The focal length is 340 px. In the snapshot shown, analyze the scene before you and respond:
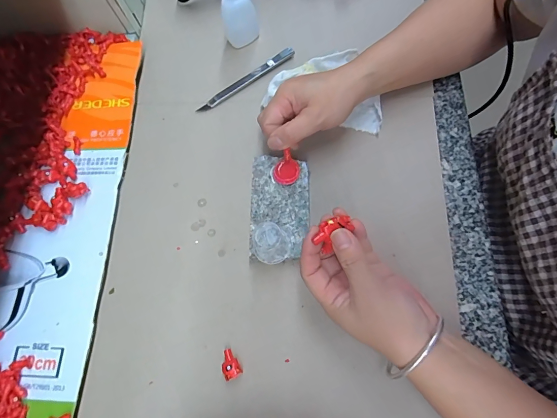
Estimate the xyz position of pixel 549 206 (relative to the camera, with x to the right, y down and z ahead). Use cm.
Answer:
(20.6, -0.2, 26.2)

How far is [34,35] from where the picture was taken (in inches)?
18.51

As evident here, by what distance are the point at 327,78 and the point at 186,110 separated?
0.637 ft

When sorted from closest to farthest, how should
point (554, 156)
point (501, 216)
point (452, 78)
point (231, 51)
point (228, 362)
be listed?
point (554, 156) < point (228, 362) < point (501, 216) < point (452, 78) < point (231, 51)

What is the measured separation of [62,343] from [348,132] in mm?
372

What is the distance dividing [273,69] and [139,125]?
18.1 centimetres

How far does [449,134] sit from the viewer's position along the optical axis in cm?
38.4

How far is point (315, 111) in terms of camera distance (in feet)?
1.07

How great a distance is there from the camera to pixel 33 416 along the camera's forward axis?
31.9cm

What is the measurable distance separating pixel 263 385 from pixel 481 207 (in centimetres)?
27.9

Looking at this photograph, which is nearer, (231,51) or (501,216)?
(501,216)

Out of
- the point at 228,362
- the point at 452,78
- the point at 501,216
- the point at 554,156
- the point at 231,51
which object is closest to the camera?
the point at 554,156

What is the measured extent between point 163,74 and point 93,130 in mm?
119

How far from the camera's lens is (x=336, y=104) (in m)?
0.33

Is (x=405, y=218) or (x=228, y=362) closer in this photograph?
(x=228, y=362)

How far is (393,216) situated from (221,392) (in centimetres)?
24.3

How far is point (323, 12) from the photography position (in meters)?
0.48

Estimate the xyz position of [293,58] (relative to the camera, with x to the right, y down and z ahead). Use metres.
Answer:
(0.020, -0.194, 0.445)

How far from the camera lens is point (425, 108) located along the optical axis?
0.40 metres

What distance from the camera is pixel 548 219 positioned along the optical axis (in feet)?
0.87

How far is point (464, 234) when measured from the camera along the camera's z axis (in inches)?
13.59

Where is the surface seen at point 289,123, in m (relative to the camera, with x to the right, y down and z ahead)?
(0.011, -0.083, 0.334)
